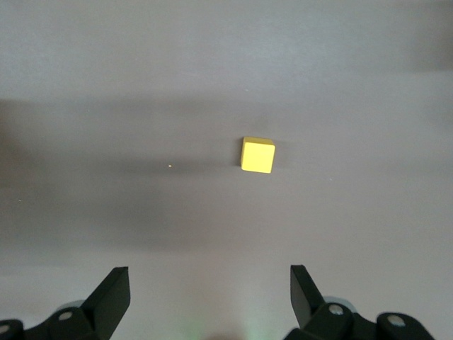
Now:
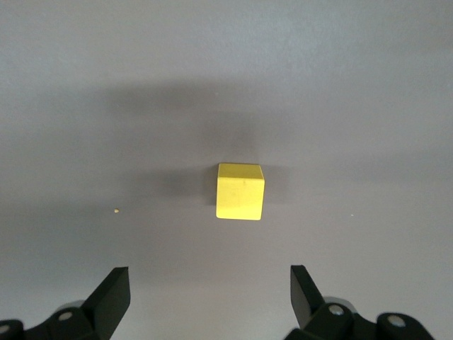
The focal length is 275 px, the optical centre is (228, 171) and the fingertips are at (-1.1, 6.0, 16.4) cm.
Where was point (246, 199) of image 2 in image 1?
[261, 158]
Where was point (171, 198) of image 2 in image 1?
[209, 159]
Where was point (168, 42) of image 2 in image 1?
[218, 55]
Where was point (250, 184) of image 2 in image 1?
[265, 147]
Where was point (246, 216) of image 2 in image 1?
[261, 170]
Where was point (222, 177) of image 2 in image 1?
[246, 142]
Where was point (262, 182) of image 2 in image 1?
[274, 147]
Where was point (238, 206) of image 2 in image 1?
[255, 162]
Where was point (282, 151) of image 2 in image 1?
[287, 131]
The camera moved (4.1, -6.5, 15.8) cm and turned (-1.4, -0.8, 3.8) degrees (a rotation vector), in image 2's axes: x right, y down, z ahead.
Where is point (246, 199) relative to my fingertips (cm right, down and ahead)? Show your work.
Match in image 1: (261, 158)
Lens distortion: small
Corrected for the turn = (261, 158) rotated by (1.4, 0.8, -3.8) degrees = (264, 149)
Shift in y = 149 − 199 = -50 px
Pixels from centre = 149 − 171 = -22 px
Depth = (focal length × move down − pixels from centre × move ahead) / shift = (275 × (-6.5) − (-22) × 15.8) / (-50) = (-1787.5 − (-347.6)) / (-50) = -1439.9 / (-50) = 28.8 cm
Right of the camera = (x − centre x) × depth / focal length = (246 − 228) × 28.8 / 275 = 1.9 cm
Down from the camera = (y − centre y) × depth / focal length = (199 − 171) × 28.8 / 275 = 2.9 cm
Offset = (right, down, depth) − fingertips = (1.9, 2.9, 28.8) − (-1.1, 6.0, 16.4) = (3.0, -3.1, 12.4) cm
Between the fingers? no
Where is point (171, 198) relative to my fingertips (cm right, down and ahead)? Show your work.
Match in image 1: (209, 159)
Lens distortion: small
Corrected for the turn = (209, 159) rotated by (1.4, 0.8, -3.8) degrees = (212, 153)
Shift in y = 153 − 198 = -45 px
Pixels from centre = 153 − 171 = -18 px
Depth = (focal length × move down − pixels from centre × move ahead) / shift = (275 × (-6.5) − (-18) × 15.8) / (-45) = (-1787.5 − (-284.4)) / (-45) = -1503.1 / (-45) = 33.4 cm
Right of the camera = (x − centre x) × depth / focal length = (171 − 228) × 33.4 / 275 = -6.9 cm
Down from the camera = (y − centre y) × depth / focal length = (198 − 171) × 33.4 / 275 = 3.3 cm
Offset = (right, down, depth) − fingertips = (-6.9, 3.3, 33.4) − (-1.1, 6.0, 16.4) = (-5.8, -2.7, 17.0) cm
Between the fingers? no
